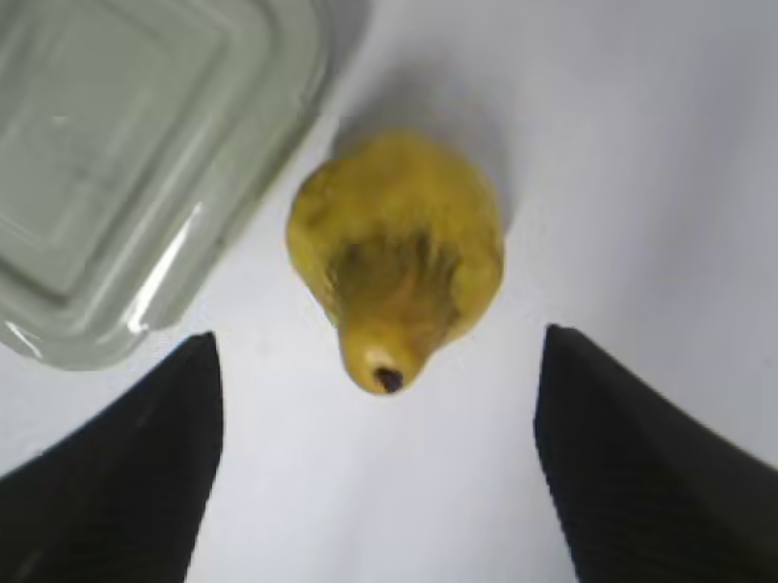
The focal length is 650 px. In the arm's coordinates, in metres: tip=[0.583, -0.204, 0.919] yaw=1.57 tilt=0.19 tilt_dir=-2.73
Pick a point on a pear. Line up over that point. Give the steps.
Pear: pixel (403, 247)
Where the gripper would land: (388, 298)
Error right in the picture ≈ 0.004 m
Error up in the picture ≈ 0.009 m
Picture right, in the arm's axes = (cos(yaw), sin(yaw)) = (cos(1.57), sin(1.57)) = (0.001, 1.000)
Picture up, in the arm's axes = (-sin(yaw), cos(yaw)) = (-1.000, 0.001)
Move = error right · picture right + error up · picture up = 0.004 · (0.001, 1.000) + 0.009 · (-1.000, 0.001) = (-0.009, 0.004) m
Goal = tip + move = (0.583, -0.204) + (-0.009, 0.004) = (0.574, -0.200) m
Length of the move = √((-0.009)² + 0.004²) = 0.010 m
Lined up to begin with (within 0.02 m)? 0.010 < 0.02, so yes
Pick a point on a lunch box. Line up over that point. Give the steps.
Lunch box: pixel (104, 146)
Where the gripper would land: (388, 298)
Error right in the picture ≈ -0.080 m
Error up in the picture ≈ 0.035 m
Picture right, in the arm's axes = (cos(yaw), sin(yaw)) = (cos(1.57), sin(1.57)) = (0.001, 1.000)
Picture up, in the arm's axes = (-sin(yaw), cos(yaw)) = (-1.000, 0.001)
Move = error right · picture right + error up · picture up = -0.080 · (0.001, 1.000) + 0.035 · (-1.000, 0.001) = (-0.035, -0.080) m
Goal = tip + move = (0.583, -0.204) + (-0.035, -0.080) = (0.548, -0.284) m
Length of the move = √((-0.035)² + (-0.080)²) = 0.087 m
Lined up to begin with (within 0.02 m)? 0.087 ≥ 0.02, so no
